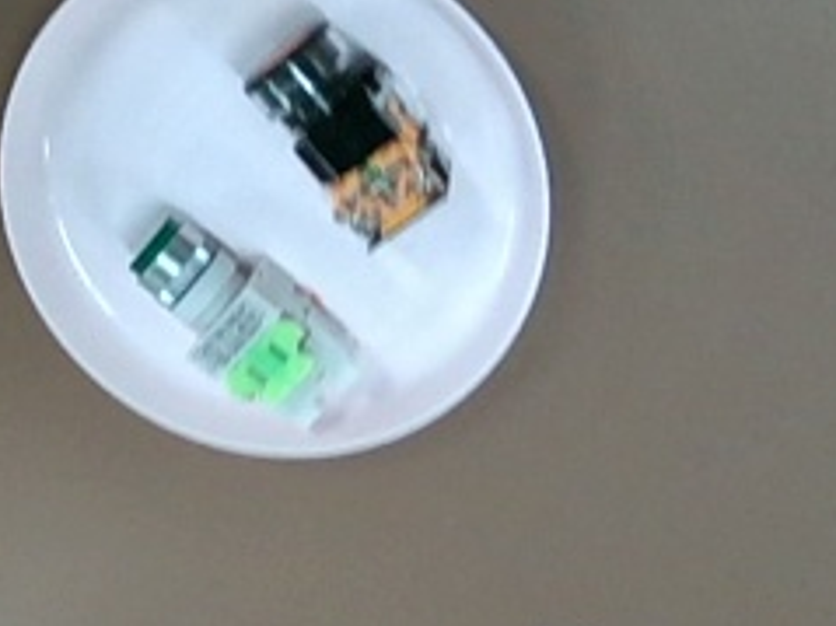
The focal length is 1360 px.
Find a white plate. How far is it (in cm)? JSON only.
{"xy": [131, 120], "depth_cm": 46.1}
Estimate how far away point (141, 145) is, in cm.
46.3
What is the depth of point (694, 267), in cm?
43.6
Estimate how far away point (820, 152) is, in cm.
41.5
